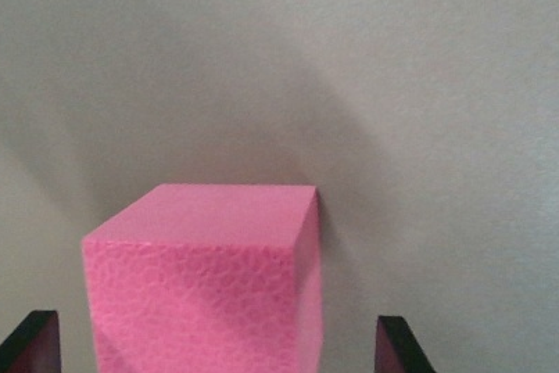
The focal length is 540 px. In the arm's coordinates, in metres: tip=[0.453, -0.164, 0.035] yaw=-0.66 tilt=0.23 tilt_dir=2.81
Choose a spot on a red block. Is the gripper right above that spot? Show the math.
Red block: pixel (208, 315)
Spot straight below the gripper: (218, 342)
Offset right in the picture ≈ 0.003 m
Offset up in the picture ≈ 0.017 m
Picture right, in the arm's axes = (cos(yaw), sin(yaw)) = (cos(-0.66), sin(-0.66)) = (0.790, -0.613)
Picture up, in the arm's axes = (-sin(yaw), cos(yaw)) = (0.613, 0.790)
Move = offset right × picture right + offset up × picture up = 0.003 × (0.790, -0.613) + 0.017 × (0.613, 0.790) = (0.013, 0.012) m
Target = tip + move = (0.453, -0.164) + (0.013, 0.012) = (0.466, -0.152) m
Distance to move = √(0.013² + 0.012²) = 0.018 m
Lined up (within 0.02 m)? 0.018 < 0.02, so yes
